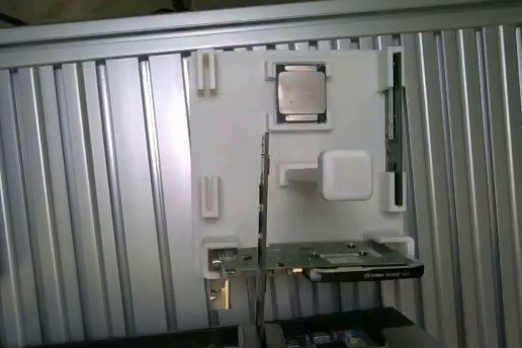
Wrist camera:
| the square silver processor chip measured width (inches) | 1.7 |
| range to the square silver processor chip (inches) | 13.8 |
